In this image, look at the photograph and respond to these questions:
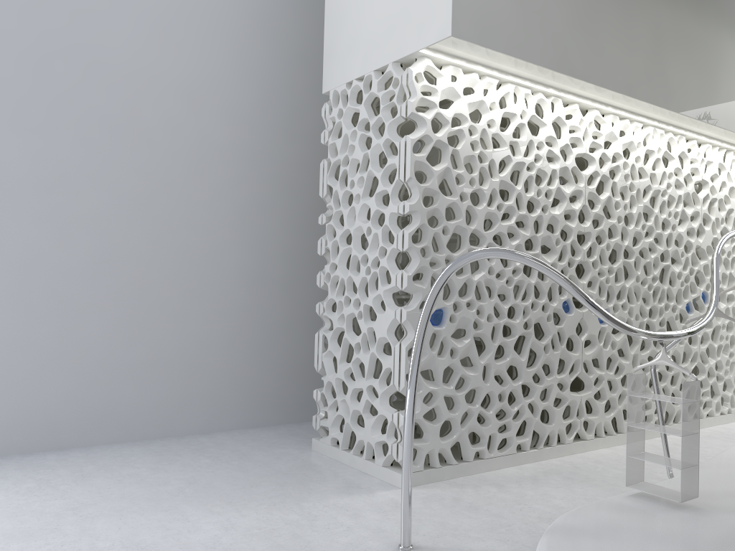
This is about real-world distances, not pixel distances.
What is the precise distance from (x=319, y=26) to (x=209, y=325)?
132 inches

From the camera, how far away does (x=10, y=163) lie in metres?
5.09

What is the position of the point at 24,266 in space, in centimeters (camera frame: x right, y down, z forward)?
(-278, -7, 515)

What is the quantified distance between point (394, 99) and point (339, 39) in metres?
1.05

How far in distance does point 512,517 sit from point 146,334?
11.5 ft

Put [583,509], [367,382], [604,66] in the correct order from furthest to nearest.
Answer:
[604,66] > [367,382] > [583,509]

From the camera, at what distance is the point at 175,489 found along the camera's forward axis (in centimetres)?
435

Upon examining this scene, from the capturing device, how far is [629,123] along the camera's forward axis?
611 cm

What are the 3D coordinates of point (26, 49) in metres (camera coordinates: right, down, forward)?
(-2.77, -1.83, 5.16)

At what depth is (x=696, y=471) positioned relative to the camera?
3.84 m

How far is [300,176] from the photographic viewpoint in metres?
6.62

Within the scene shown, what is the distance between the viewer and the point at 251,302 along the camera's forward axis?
6297mm

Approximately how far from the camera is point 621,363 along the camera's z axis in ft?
19.8

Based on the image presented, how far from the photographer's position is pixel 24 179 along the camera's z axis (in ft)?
16.9

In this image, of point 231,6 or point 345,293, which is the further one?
point 231,6

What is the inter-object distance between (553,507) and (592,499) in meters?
0.37

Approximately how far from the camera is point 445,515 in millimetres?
3994

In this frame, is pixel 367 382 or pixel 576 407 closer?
pixel 367 382

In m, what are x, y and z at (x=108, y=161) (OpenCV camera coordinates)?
(-2.25, -0.99, 5.52)

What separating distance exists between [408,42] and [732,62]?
391 centimetres

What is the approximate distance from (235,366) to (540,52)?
3910mm

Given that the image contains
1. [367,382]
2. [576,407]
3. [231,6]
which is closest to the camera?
[367,382]
